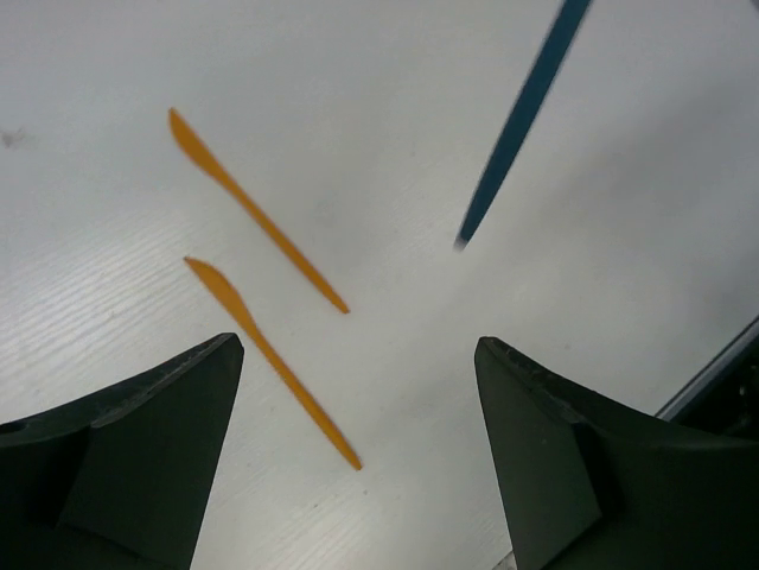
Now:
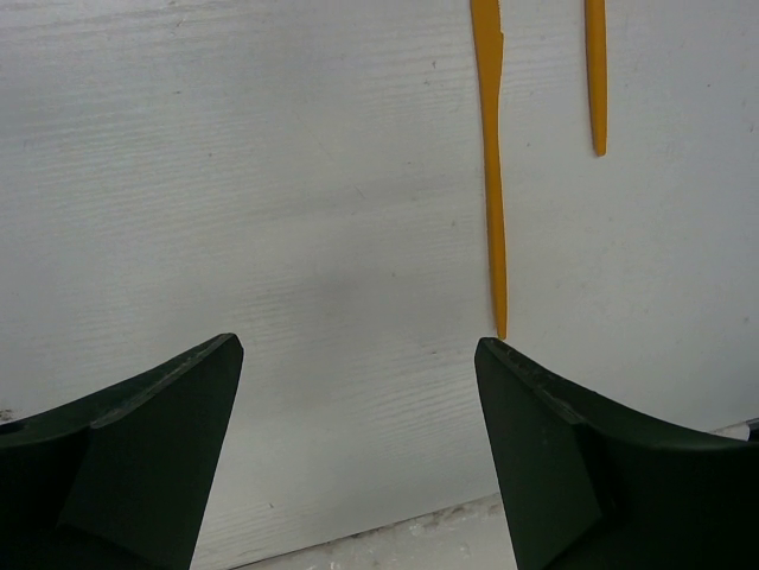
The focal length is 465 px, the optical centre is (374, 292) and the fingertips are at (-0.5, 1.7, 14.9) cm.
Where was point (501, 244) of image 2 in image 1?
[315, 403]
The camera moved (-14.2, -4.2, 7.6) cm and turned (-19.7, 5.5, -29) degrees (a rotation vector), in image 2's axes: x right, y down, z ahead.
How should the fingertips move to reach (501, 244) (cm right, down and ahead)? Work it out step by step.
In image 1: (315, 403)
Lens distortion: small
With the camera's turn undone = (315, 403) rotated by (19.7, -5.5, 29) degrees = (264, 194)
Shift in x = 264 − 501 = -237 px
Pixels from centre = 264 − 374 = -110 px
Depth = (focal length × move right − pixels from centre × move ahead) / shift = (465 × (-14.2) − (-110) × 7.6) / (-237) = (-6603 − (-836)) / (-237) = -5767 / (-237) = 24.3 cm
Right of the camera = (x − centre x) × depth / focal length = (501 − 374) × 24.3 / 465 = 6.6 cm
Down from the camera = (y − centre y) × depth / focal length = (244 − 292) × 24.3 / 465 = -2.5 cm
Offset = (right, down, depth) − fingertips = (6.6, -2.5, 24.3) − (-0.5, 1.7, 14.9) = (7.1, -4.2, 9.4) cm
Between the fingers? no
